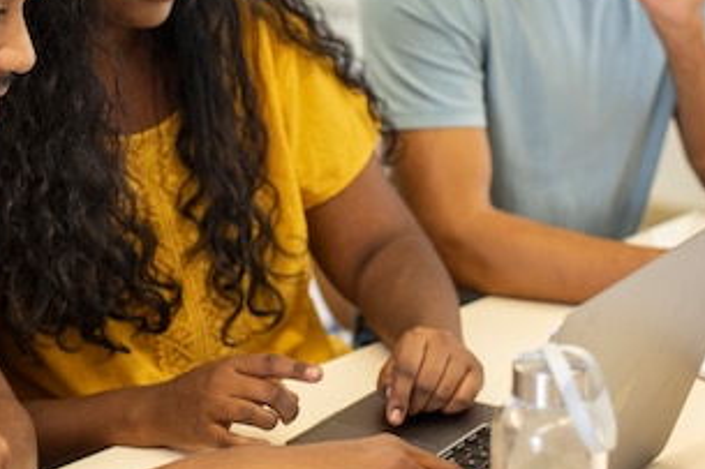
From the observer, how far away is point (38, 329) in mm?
1630

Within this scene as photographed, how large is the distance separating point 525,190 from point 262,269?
489 mm

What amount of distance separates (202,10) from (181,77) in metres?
0.07

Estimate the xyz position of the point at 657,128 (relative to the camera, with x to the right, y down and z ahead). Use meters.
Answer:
(0.36, -0.13, 2.23)

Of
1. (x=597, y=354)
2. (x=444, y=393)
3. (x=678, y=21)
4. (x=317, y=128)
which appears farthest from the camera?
(x=678, y=21)

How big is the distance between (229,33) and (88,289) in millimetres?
285

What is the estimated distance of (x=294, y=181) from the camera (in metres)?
1.76

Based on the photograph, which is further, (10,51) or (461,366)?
(461,366)

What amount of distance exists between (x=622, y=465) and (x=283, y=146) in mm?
558

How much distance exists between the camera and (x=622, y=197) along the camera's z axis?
2.20 meters

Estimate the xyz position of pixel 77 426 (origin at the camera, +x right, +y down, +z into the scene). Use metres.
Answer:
(-0.22, 0.16, 1.50)

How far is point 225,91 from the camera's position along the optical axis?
1.70 metres

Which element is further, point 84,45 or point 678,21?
point 678,21

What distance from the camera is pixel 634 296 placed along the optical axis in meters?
1.13

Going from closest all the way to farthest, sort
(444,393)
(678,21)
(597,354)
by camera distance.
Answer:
(597,354) → (444,393) → (678,21)

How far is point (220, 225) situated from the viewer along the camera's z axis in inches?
66.6

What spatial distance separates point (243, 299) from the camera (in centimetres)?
172

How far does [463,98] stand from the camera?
1961mm

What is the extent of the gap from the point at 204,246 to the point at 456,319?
0.24 m

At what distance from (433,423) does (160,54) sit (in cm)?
48

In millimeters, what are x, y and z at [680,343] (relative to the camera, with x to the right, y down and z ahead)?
(225, 74, 1287)

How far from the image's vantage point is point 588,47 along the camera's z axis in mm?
2127

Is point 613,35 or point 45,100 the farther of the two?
point 613,35
